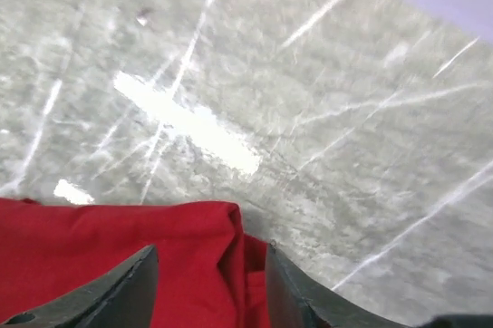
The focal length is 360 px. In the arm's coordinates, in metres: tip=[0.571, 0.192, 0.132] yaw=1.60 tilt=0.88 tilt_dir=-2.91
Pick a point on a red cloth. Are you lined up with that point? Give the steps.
Red cloth: at (21, 253)
Where the gripper would land, going straight down: (245, 237)
Offset right in the image ≈ -0.176 m
Offset up in the image ≈ -0.018 m
Image right, in the arm's axes = (cos(yaw), sin(yaw)) = (cos(1.60), sin(1.60)) = (-0.029, 1.000)
Image up, in the arm's axes = (-sin(yaw), cos(yaw)) = (-1.000, -0.029)
Move = offset right × image right + offset up × image up = -0.176 × (-0.029, 1.000) + (-0.018) × (-1.000, -0.029) = (0.023, -0.175) m
Goal = tip + move = (0.571, 0.192) + (0.023, -0.175) = (0.594, 0.017) m
Length of the move = √(0.023² + (-0.175)²) = 0.177 m
Lined up (within 0.02 m)? 0.177 ≥ 0.02, so no
